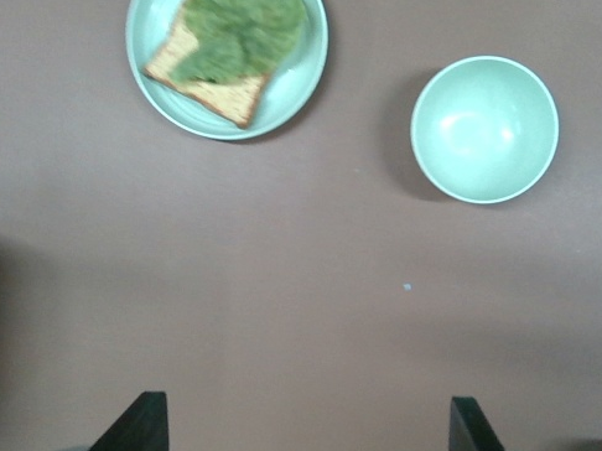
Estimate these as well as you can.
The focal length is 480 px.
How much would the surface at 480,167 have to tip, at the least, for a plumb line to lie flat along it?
around 76°

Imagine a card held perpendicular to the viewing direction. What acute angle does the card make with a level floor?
around 7°

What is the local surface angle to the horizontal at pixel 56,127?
around 0°

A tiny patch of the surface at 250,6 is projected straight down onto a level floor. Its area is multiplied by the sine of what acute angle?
around 86°

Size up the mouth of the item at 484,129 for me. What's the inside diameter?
around 12.9 centimetres

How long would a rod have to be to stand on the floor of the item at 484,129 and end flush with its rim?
around 4.0 centimetres

